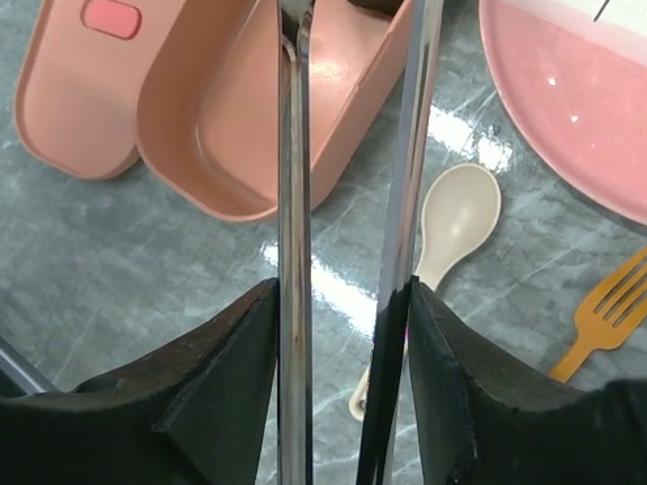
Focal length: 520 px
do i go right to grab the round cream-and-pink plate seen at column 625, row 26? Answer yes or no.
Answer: yes
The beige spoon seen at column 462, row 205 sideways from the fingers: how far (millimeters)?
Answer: 51 millimeters right or so.
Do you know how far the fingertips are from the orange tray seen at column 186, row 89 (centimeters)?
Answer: 17.3 centimeters, roughly.
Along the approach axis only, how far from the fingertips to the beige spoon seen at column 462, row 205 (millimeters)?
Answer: 76 millimeters ahead.
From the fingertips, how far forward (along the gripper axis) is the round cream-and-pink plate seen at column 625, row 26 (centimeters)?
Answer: About 12.4 centimeters, forward only.
